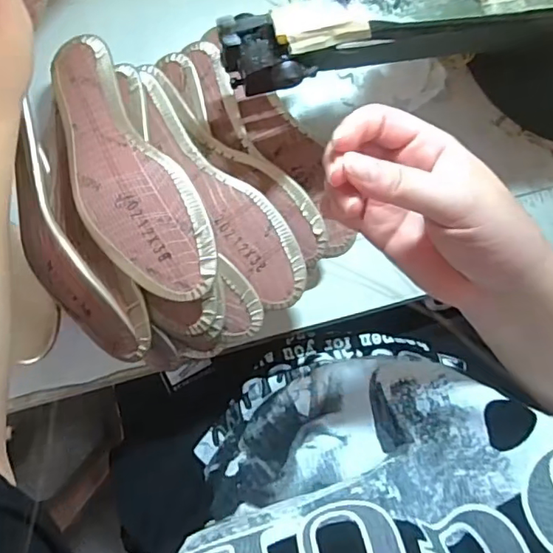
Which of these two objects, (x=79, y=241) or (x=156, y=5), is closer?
(x=79, y=241)

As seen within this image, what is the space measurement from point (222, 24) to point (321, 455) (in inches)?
11.29

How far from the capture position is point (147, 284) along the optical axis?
0.381m

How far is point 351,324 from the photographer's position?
0.530 meters

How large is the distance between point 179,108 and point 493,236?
288mm

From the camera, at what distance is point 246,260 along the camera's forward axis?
0.418 meters

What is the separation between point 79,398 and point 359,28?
3.920 feet

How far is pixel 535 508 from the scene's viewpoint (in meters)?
0.257

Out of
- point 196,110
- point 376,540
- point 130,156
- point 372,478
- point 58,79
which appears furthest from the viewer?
point 196,110

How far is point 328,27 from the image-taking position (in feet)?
1.015

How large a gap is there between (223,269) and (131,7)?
282mm

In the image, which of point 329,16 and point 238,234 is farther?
point 238,234

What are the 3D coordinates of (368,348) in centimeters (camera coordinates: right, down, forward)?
(8.4, 6.3, 52.0)

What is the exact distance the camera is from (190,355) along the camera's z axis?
47.3 centimetres

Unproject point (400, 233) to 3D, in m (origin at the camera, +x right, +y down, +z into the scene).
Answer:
(0.070, -0.026, 0.308)

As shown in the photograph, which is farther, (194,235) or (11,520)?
(194,235)

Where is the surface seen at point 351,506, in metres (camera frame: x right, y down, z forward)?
(0.034, 0.105, 0.275)

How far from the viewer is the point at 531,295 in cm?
28.3

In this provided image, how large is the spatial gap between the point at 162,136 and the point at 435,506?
0.314m

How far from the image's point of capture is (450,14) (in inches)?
12.38

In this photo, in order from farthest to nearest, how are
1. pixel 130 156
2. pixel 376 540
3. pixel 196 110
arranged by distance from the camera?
pixel 196 110 > pixel 130 156 > pixel 376 540

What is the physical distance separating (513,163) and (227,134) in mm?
273

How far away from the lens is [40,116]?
455 millimetres
